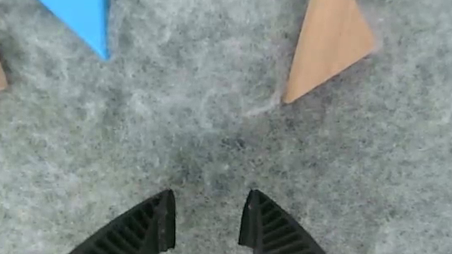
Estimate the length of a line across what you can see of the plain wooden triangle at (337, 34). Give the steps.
Real span ≈ 2.4 cm
Opposite edges: (302, 25), (375, 45)
Span in the image = √((375 − 302)² + (45 − 25)²) = 76 px
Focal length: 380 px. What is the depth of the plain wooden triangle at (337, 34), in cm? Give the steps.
Depth = focal length × real span / span in the image = 380 × 2.4 / 76 = 12.0 cm
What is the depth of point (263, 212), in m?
0.116
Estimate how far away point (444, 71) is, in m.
0.137
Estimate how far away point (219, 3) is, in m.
0.127
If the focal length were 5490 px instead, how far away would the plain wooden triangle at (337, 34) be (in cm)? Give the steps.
Depth = focal length × real span / span in the image = 5490 × 2.4 / 76 = 173.4 cm
